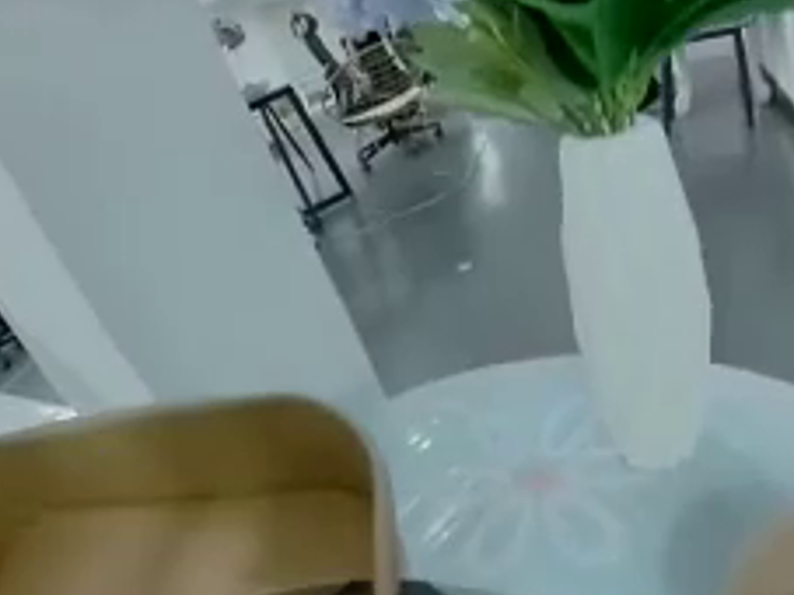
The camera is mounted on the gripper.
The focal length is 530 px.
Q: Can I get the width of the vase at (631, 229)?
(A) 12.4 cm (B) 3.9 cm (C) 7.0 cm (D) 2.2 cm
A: (C) 7.0 cm
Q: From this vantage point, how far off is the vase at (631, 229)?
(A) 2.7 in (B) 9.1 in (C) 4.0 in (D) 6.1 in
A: (B) 9.1 in
